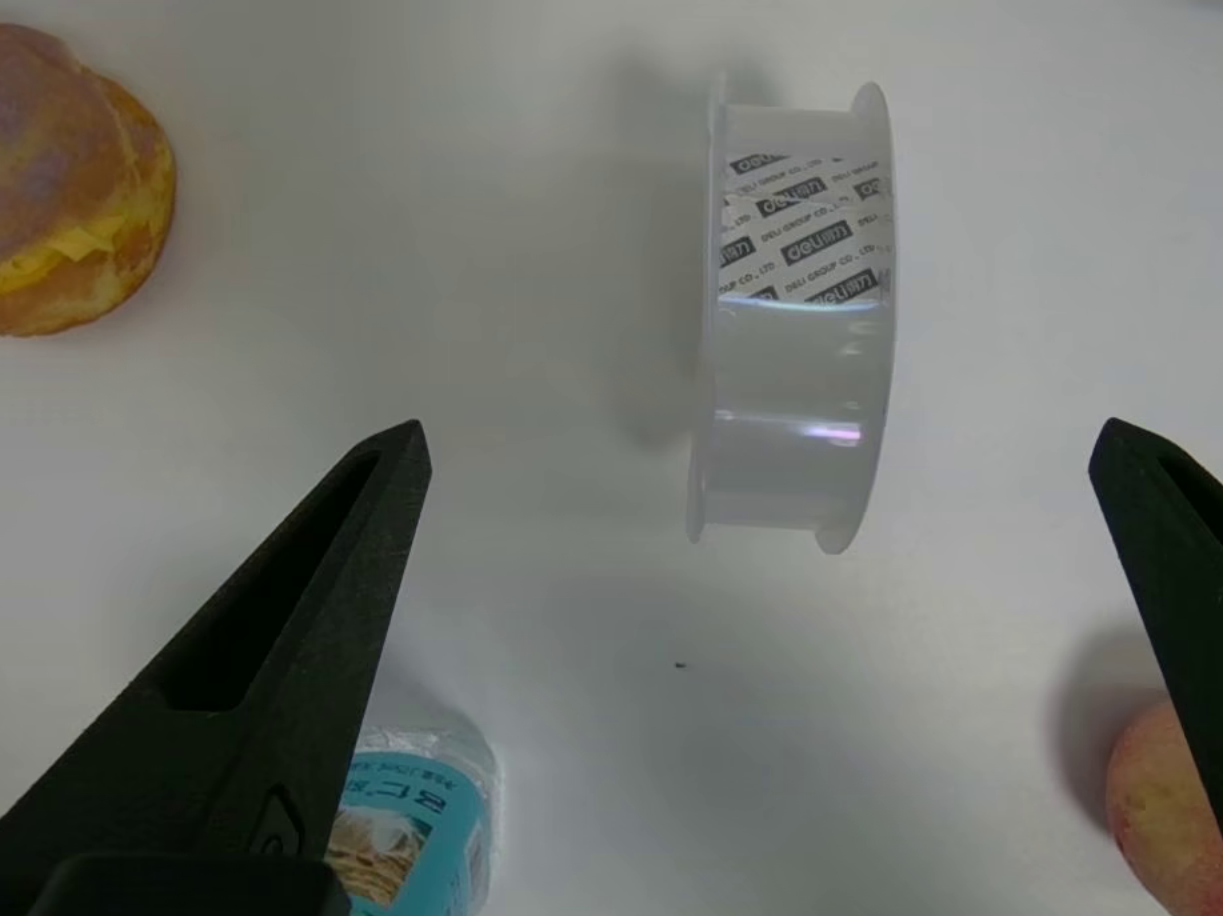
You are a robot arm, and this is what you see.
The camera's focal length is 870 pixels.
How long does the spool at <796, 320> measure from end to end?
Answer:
84 mm
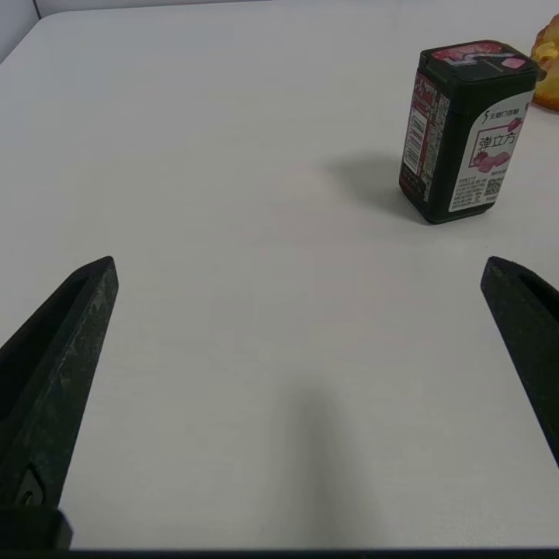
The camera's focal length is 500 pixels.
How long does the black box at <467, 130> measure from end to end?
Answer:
89 mm
